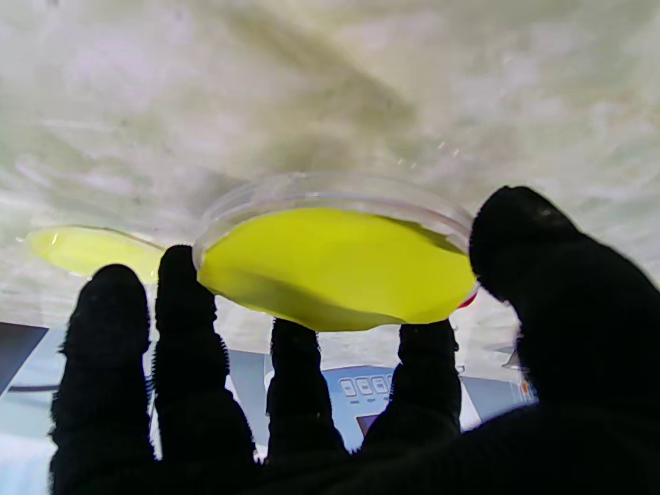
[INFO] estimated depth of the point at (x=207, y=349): 0.111 m
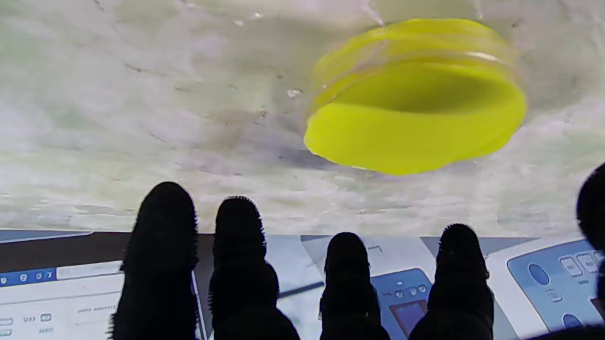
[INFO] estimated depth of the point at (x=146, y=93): 0.145 m
